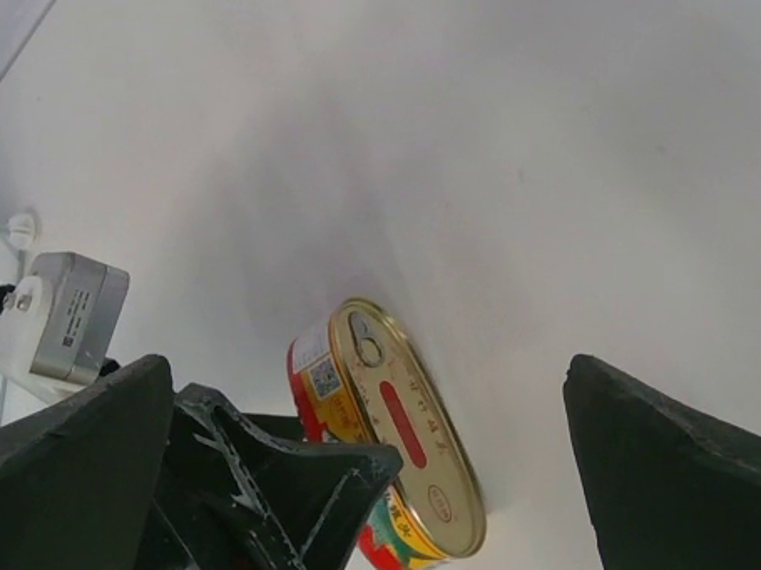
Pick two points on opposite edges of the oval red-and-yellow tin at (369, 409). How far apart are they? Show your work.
Real size ≈ 13.3 cm
Endpoints: (327, 320), (442, 561)
Size in pixels = sqrt((442 - 327)^2 + (561 - 320)^2) = 267 px
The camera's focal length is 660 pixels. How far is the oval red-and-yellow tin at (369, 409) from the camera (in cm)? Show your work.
Distance from the camera = focal length * real size / size in pixels = 660 * 13.3 / 267 = 32.9 cm
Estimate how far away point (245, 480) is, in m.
0.234
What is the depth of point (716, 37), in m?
0.306
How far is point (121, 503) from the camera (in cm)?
12.0
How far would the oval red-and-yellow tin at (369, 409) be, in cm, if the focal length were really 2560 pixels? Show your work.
Distance from the camera = focal length * real size / size in pixels = 2560 * 13.3 / 267 = 127.5 cm
